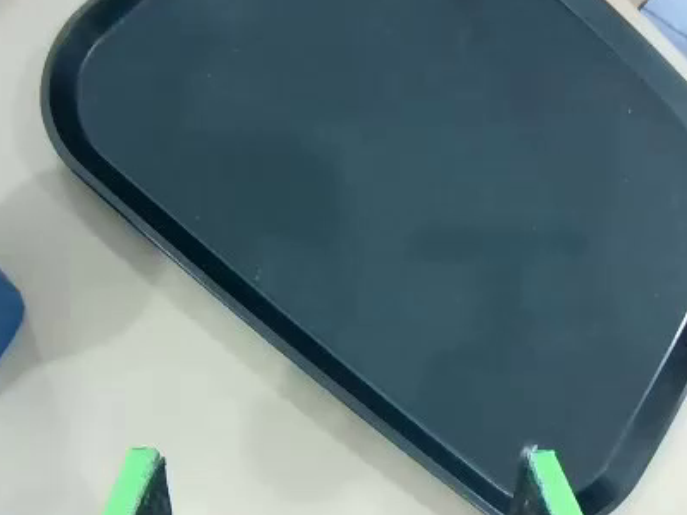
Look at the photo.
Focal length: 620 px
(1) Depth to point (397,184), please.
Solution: 28 centimetres
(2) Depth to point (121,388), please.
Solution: 24 centimetres
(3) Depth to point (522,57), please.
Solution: 31 centimetres
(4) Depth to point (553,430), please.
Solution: 28 centimetres
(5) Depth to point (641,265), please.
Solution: 30 centimetres
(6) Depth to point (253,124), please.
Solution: 27 centimetres
